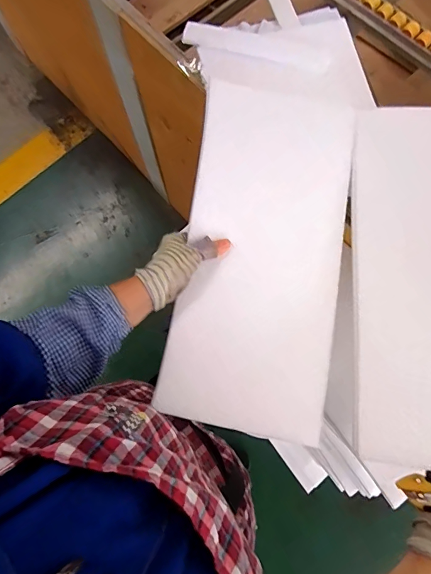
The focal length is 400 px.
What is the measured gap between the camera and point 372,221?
2.280ft

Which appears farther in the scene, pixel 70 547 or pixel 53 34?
pixel 53 34

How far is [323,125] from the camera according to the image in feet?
2.04

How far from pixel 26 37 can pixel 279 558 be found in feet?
6.93

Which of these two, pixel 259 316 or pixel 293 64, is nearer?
pixel 259 316

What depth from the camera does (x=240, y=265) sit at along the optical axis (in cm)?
53.4

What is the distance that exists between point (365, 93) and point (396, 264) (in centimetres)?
28.7

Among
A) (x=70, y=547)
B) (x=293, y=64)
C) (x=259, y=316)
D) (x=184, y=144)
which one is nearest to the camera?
(x=70, y=547)

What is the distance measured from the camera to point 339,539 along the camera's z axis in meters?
1.21

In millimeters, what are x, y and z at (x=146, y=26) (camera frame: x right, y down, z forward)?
(-133, -500, 767)

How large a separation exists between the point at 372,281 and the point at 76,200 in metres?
1.25

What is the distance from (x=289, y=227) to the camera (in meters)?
0.56

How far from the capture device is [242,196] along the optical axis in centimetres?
55.9

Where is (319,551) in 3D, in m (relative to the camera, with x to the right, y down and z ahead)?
(0.318, 0.810, 1.222)

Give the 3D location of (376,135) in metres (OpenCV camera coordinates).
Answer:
(0.252, -0.239, 0.628)

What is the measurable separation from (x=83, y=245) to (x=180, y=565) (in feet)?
4.70

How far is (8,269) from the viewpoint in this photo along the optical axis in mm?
1529

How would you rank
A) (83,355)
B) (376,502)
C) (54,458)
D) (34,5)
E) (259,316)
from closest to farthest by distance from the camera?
1. (54,458)
2. (83,355)
3. (259,316)
4. (376,502)
5. (34,5)

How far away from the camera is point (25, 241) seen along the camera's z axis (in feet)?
5.08

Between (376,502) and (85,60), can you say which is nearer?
(376,502)

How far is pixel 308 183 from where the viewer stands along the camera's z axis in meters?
0.58

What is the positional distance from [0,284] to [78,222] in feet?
1.24

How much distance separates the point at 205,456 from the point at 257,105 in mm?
514
